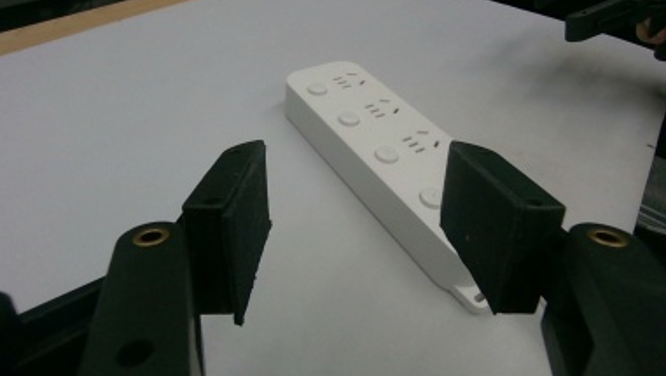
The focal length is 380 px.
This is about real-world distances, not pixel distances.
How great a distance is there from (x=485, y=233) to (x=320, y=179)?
18.0 centimetres

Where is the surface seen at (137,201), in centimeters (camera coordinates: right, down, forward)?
(-12.4, 0.9, 23.7)

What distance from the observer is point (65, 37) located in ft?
1.261

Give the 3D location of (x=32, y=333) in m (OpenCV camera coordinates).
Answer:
(-0.052, 0.025, 0.064)

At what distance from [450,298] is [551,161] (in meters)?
0.160

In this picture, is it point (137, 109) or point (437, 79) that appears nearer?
point (137, 109)

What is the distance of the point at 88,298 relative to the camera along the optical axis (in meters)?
0.071

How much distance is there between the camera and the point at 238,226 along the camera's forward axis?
0.082 metres

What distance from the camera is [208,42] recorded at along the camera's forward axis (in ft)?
1.288

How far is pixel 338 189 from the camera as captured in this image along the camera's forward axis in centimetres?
25.7

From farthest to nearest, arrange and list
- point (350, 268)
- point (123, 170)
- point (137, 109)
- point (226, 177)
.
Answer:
point (137, 109) → point (123, 170) → point (350, 268) → point (226, 177)

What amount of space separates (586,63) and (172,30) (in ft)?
1.501

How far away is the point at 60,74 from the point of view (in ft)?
1.096

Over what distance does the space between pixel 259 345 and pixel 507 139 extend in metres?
0.249

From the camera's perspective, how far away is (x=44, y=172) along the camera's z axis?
249 mm

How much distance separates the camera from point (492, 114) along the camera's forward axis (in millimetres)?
334

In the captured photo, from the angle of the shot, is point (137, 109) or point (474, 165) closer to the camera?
point (474, 165)

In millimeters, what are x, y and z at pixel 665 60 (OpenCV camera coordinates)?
(309, -119, 352)

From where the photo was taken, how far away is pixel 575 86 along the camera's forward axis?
1.249 ft

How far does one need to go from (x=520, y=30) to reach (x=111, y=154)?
0.473 meters

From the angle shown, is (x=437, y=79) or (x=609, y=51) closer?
(x=437, y=79)

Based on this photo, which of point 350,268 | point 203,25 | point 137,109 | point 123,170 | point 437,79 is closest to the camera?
point 350,268

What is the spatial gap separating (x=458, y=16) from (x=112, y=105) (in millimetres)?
417
